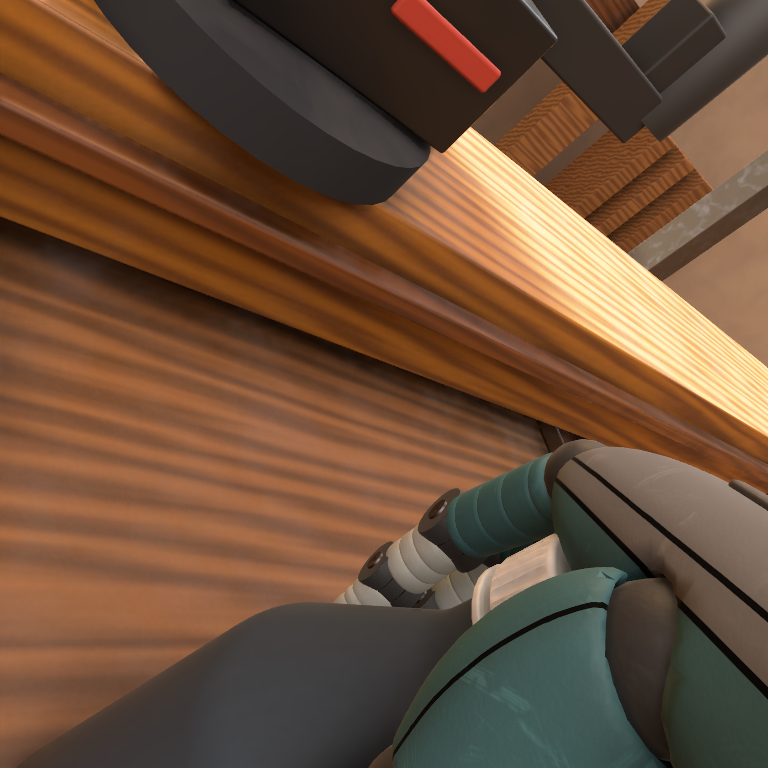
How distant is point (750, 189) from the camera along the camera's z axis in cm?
115.5

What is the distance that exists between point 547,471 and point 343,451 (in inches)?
10.30

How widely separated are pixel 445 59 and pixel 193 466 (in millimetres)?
204

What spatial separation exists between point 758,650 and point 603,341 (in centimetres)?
42.3

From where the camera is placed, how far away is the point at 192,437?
1.006 ft

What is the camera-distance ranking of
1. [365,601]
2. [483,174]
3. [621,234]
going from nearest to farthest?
[365,601], [483,174], [621,234]

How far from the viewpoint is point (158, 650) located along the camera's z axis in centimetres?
24.1

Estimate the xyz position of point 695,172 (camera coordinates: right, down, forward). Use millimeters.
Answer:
(840, -571, 1833)

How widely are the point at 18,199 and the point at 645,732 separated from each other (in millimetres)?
283

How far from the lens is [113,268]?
33.1 centimetres

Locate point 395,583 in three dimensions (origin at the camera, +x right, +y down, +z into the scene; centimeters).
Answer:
(0.3, 4.5, 15.4)

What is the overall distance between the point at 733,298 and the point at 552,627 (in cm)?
207.8

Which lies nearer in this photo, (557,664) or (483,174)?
(557,664)

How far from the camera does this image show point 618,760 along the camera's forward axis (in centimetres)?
6.9

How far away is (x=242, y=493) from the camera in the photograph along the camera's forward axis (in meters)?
0.309

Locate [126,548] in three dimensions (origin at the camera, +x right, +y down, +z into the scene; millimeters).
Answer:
(-96, 61, 254)

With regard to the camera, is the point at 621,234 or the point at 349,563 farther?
the point at 621,234

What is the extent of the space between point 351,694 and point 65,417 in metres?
0.200

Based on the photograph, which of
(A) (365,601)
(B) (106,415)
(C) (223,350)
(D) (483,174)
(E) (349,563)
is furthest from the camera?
(D) (483,174)

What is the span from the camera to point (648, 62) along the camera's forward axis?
0.358 metres

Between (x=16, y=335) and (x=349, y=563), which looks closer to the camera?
(x=16, y=335)

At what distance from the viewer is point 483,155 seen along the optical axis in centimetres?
51.1

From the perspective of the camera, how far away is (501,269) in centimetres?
38.9
